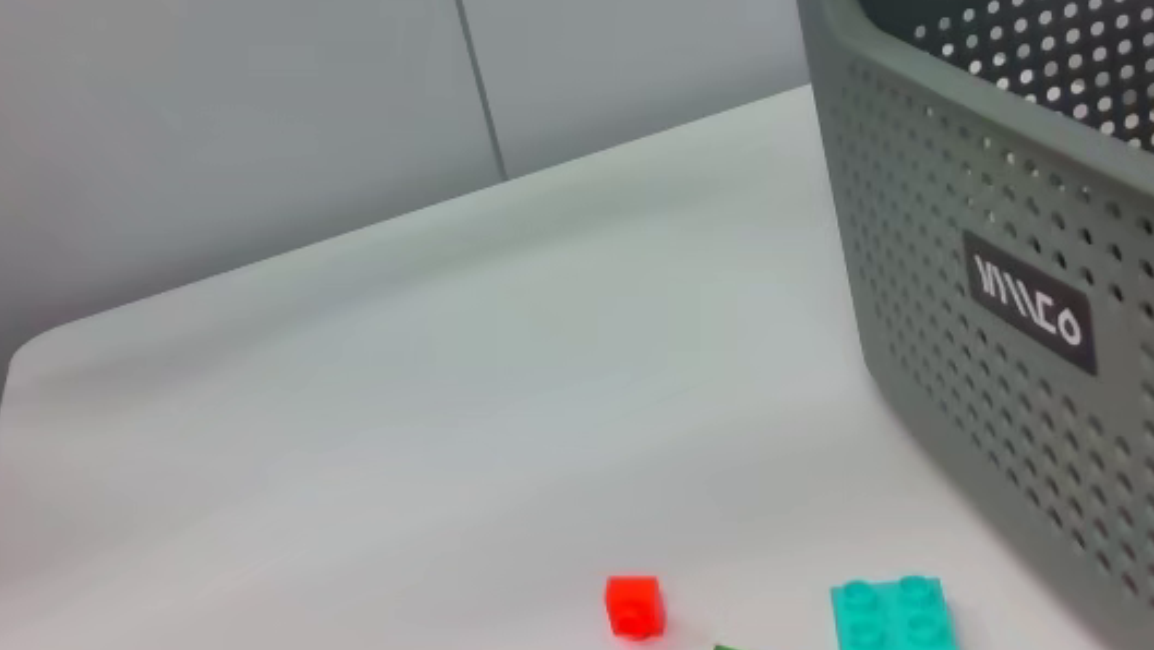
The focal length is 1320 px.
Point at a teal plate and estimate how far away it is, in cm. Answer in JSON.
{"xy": [893, 629], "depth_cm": 37.7}
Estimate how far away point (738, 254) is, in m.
0.63
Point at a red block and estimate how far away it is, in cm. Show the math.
Pixel: (633, 605)
Endpoints: (635, 576), (635, 640)
Size in pixels = 640 - 576 = 64 px
Real size ~ 1.9 cm
Distance from the camera = focal length * real size / size in pixels = 1320 * 1.9 / 64 = 39.2 cm
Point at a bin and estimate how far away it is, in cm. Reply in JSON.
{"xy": [982, 149], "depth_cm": 33.8}
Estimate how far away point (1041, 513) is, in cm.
36.6
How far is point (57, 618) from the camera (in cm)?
50.1
